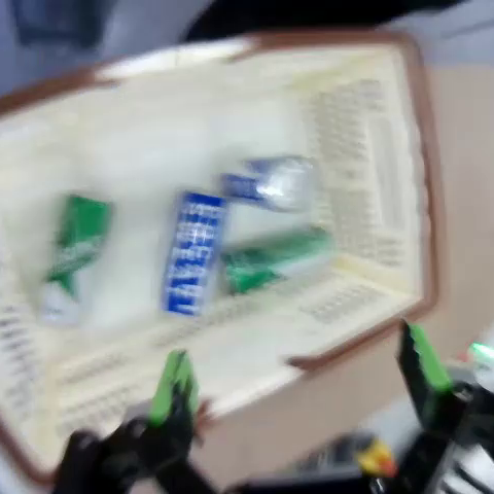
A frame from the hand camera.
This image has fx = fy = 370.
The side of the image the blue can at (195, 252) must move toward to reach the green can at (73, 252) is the left.
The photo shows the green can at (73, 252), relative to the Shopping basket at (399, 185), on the left.
